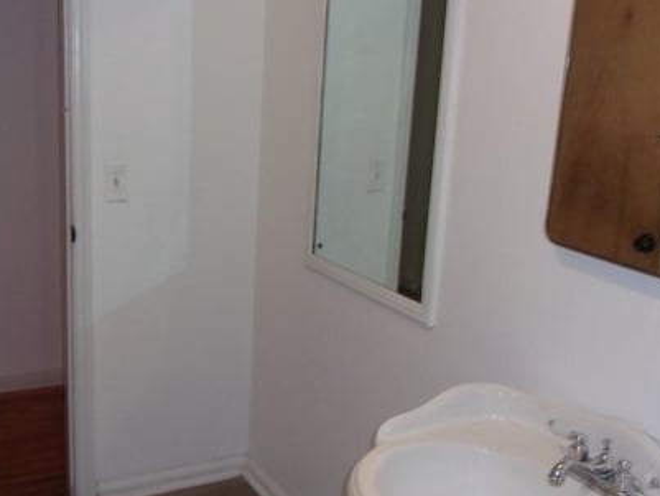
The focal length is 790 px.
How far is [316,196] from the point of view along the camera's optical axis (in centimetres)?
239

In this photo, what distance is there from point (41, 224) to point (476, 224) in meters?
2.38

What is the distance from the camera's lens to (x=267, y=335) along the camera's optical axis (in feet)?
9.04

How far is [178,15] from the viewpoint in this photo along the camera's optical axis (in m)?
2.45

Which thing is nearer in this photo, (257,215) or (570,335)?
(570,335)

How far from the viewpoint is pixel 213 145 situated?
103 inches

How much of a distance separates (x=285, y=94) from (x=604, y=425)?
145 centimetres

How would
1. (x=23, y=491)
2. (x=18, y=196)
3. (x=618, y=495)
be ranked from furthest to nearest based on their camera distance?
(x=18, y=196) → (x=23, y=491) → (x=618, y=495)

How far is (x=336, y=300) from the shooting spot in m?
2.33

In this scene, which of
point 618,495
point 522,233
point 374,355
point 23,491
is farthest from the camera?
point 23,491

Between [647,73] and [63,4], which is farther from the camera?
[63,4]

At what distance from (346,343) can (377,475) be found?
2.89 feet

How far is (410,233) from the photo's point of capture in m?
2.06

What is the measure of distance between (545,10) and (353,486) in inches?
39.0

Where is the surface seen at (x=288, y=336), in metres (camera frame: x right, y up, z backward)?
(-0.14, -0.30, -2.62)

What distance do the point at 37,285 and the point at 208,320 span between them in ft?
4.07

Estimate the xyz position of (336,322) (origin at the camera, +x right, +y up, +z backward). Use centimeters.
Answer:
(2, -22, -234)

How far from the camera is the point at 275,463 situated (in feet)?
9.04

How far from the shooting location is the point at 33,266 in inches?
140

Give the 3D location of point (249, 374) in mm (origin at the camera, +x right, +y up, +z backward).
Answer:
(-299, -469, -2890)

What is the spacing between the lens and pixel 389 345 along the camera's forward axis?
6.96ft

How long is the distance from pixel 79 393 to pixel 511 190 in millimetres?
1612

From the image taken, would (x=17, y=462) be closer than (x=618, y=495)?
No
